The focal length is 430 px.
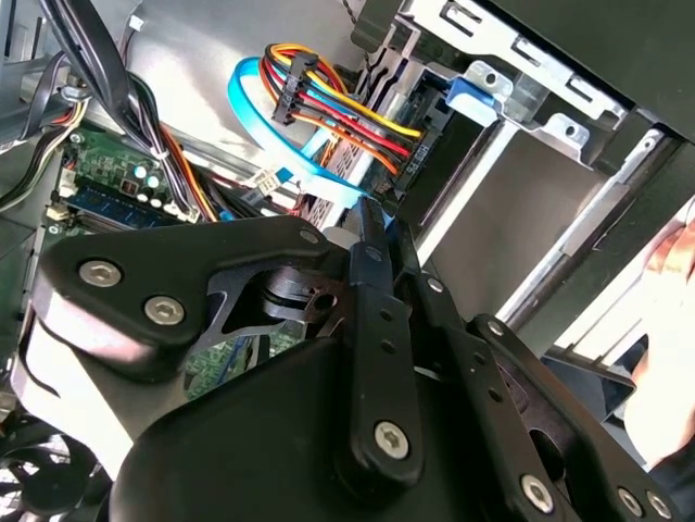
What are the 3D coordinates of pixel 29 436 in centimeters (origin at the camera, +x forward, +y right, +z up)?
(32.2, -23.9, -13.5)

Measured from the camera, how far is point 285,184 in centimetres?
26.4

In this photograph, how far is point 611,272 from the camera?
6.34 inches

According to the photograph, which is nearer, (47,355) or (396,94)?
(47,355)

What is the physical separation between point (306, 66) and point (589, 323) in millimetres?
381

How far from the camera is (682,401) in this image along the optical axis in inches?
17.01

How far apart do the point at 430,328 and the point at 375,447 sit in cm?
4.6

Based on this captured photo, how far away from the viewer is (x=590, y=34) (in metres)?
0.12

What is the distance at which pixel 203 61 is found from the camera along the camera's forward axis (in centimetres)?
27.2

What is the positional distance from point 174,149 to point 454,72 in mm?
156

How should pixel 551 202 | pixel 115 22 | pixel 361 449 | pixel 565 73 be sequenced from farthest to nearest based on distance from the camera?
pixel 115 22, pixel 551 202, pixel 565 73, pixel 361 449

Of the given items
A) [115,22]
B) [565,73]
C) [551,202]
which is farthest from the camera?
[115,22]

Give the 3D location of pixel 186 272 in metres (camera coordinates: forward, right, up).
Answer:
(0.081, -0.030, -0.003)

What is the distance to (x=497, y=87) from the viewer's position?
5.51 inches

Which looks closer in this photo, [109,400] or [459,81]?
[109,400]

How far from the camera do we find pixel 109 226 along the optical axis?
0.987ft

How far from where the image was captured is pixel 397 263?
0.13 metres

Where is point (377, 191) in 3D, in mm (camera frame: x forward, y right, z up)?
(166, 12, 26)

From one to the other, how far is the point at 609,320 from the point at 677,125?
1.064 ft

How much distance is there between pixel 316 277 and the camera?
0.11m

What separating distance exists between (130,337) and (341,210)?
115 mm

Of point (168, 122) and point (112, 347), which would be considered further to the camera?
point (168, 122)
